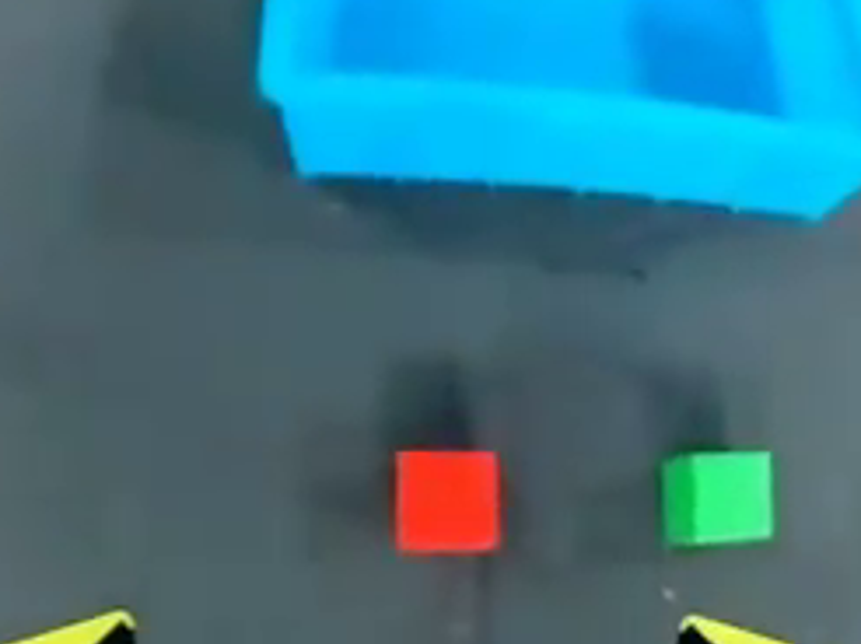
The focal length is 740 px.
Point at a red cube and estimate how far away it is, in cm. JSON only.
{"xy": [449, 488], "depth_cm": 22.6}
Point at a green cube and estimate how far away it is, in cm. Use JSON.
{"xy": [712, 488], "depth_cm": 22.9}
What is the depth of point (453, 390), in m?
0.261
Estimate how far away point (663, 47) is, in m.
0.295
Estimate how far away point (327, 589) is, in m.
0.244
